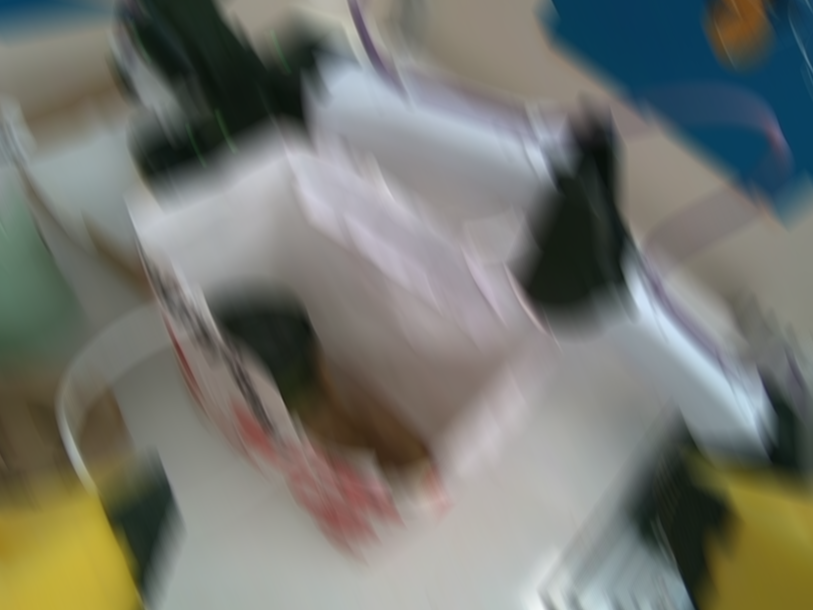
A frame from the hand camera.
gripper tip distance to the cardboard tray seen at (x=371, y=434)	14.7 inches.
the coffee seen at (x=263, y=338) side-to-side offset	4.4 inches to the left.
